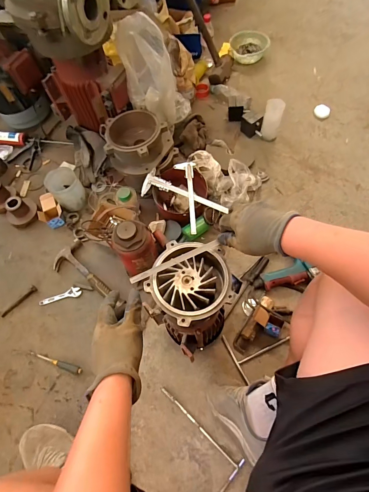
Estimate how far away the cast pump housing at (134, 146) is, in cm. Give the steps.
Opposite edges: (104, 145), (173, 145)
Real span: about 26.6 cm
Apparent span = 173 - 104 = 69 px
Focal length: about 300 px
Depth = focal length * real span / apparent span = 300 * 26.6 / 69 = 115.7 cm
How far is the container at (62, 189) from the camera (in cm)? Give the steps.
Opposite edges: (51, 170), (84, 207)
Real span: about 19.6 cm
Apparent span = sqrt((84 - 51)^2 + (207 - 170)^2) = 50 px
Depth = focal length * real span / apparent span = 300 * 19.6 / 50 = 117.6 cm
